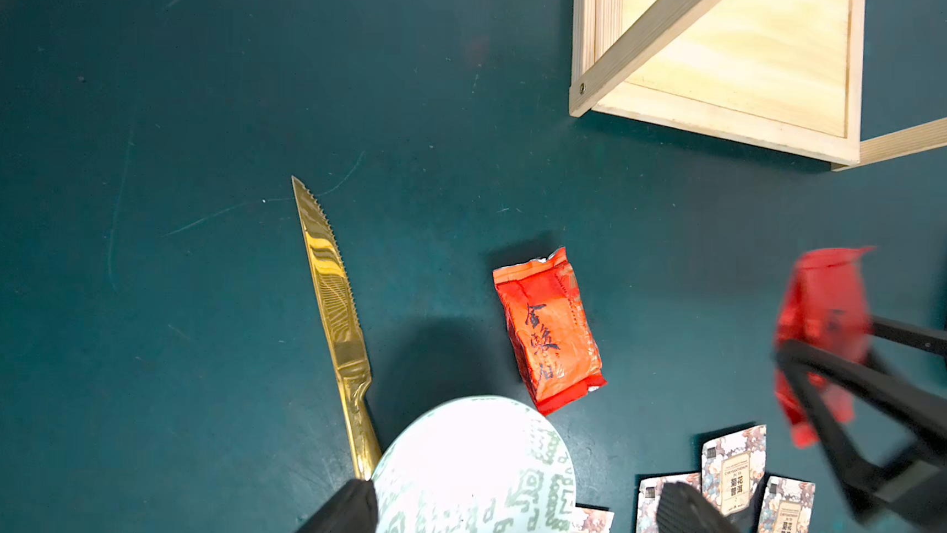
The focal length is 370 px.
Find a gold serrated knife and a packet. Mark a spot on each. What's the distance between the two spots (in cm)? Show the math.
Gold serrated knife: pixel (339, 317), depth: about 22.1 cm
Packet: pixel (559, 361), depth: about 24.4 cm
Offset in the image plane: about 13.7 cm
Depth offset = 24.4 - 22.1 = 2.3 cm
Distance = sqrt(offset in the image plane^2 + depth offset^2) = sqrt(13.7^2 + 2.3^2) = 13.9 cm
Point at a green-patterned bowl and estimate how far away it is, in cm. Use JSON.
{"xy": [475, 478], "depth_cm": 24.4}
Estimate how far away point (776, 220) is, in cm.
34.8
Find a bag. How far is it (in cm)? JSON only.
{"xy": [823, 317], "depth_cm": 16.7}
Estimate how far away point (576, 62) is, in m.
0.265
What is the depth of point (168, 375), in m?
0.195
